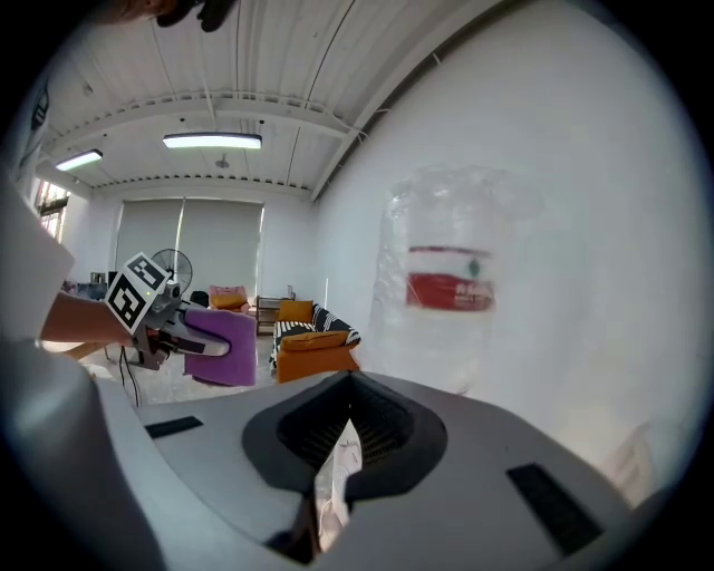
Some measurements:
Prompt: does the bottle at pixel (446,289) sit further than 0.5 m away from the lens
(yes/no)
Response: no

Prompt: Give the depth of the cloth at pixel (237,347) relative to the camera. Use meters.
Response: about 0.237 m

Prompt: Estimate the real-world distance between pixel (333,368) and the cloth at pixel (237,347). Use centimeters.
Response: about 117.6 cm

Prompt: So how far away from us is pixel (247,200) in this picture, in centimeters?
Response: about 271.3 cm

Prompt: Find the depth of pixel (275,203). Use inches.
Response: about 114.3 in

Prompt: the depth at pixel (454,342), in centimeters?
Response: about 24.8 cm

